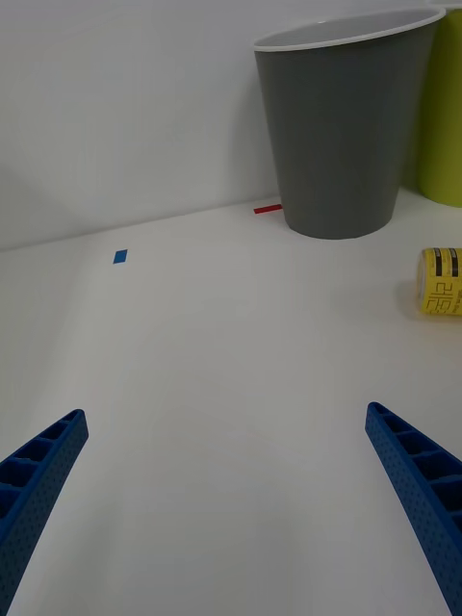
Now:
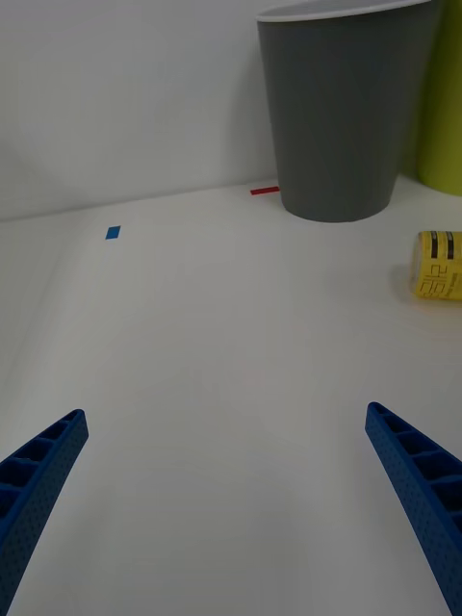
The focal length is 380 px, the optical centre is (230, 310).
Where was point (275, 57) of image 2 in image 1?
[274, 83]
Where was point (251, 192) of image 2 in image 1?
[254, 210]
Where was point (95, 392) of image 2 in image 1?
[108, 419]
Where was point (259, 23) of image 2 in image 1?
[256, 53]
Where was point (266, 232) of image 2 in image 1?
[270, 251]
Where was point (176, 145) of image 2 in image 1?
[179, 168]
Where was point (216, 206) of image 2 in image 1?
[220, 226]
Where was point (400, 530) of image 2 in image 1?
[417, 556]
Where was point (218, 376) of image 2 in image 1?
[229, 400]
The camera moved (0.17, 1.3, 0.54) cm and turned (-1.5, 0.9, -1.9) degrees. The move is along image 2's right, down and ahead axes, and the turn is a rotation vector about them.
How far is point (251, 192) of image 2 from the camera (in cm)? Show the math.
Same point in image 1: (254, 210)
Lens distortion: small
With the camera's turn undone = (254, 210) rotated by (1.5, -0.9, 1.9) degrees = (252, 200)
Parallax in y = 200 - 192 = 8 px, too small to triangulate
Depth by eye ≈ 60.9 cm
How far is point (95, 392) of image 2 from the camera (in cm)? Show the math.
Same point in image 1: (108, 419)
Lens distortion: small
With the camera's turn undone = (108, 419) rotated by (1.5, -0.9, 1.9) degrees = (99, 405)
Parallax in y = 405 - 392 = 13 px
Pixels from centre = 405 - 310 = 95 px
Depth = (focal length · move down - pixels from centre · move ahead) / parallax = (380 · 1.3 - 95 · 0.54) / 13 = (494 - 51.3) / 13 = 442.7 / 13 = 34.1 cm
